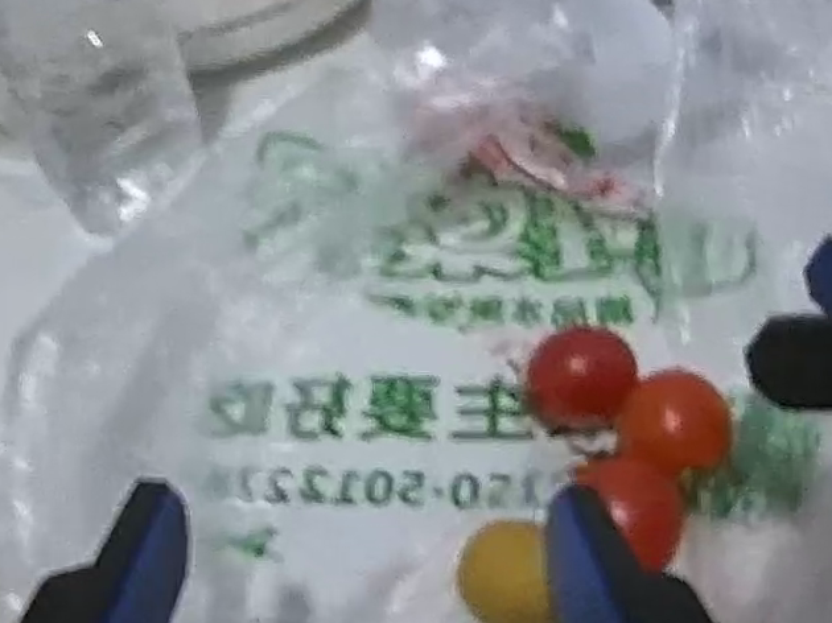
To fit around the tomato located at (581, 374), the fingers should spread 3 centimetres.
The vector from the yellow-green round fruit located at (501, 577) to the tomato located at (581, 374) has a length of 6 centimetres.
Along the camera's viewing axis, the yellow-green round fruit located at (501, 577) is 16 centimetres out.
